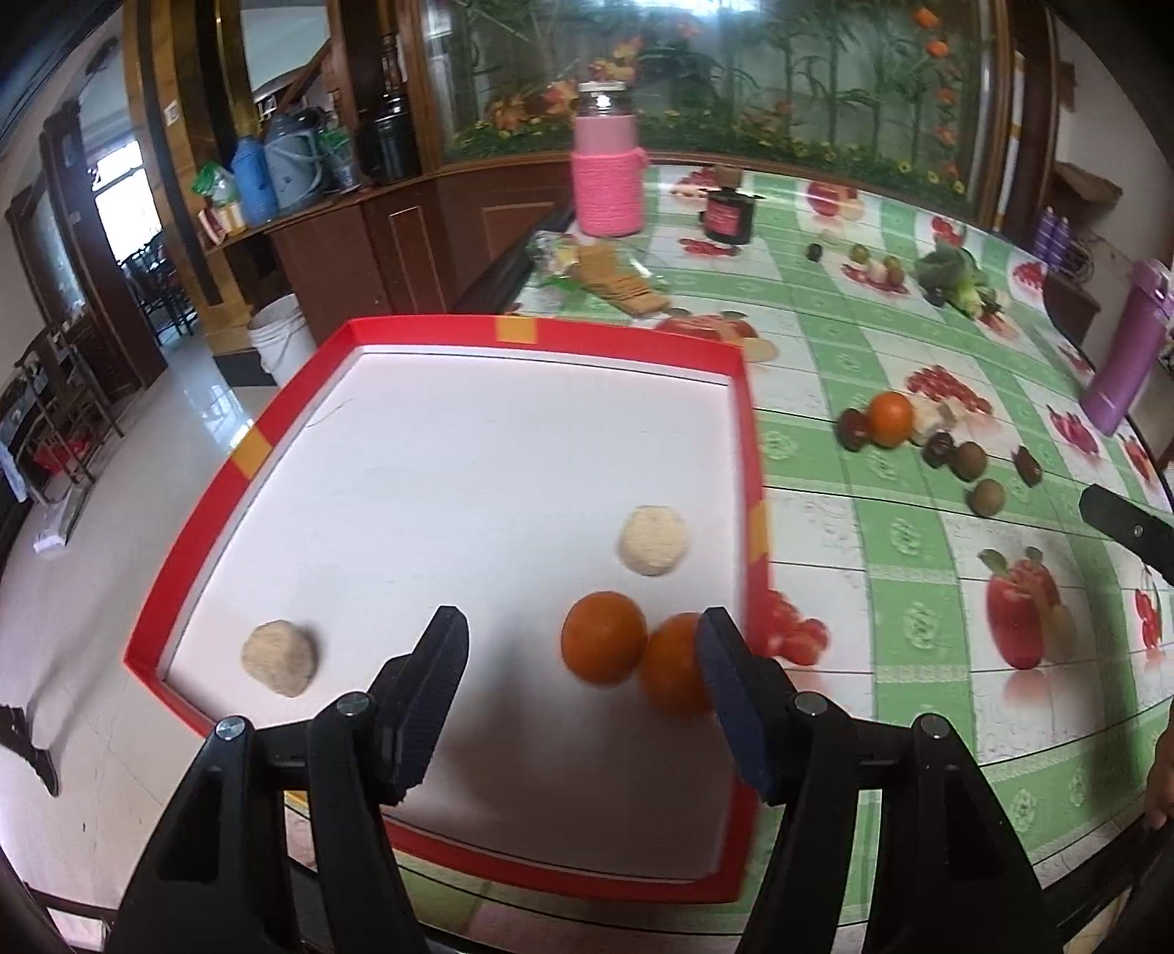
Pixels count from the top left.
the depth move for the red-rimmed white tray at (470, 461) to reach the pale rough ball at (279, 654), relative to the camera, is closer
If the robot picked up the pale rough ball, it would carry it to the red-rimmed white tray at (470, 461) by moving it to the right in the frame.
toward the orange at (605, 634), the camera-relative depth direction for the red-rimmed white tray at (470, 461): closer
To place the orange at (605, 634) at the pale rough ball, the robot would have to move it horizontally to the left in the image.
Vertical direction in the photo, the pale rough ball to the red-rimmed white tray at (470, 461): up.
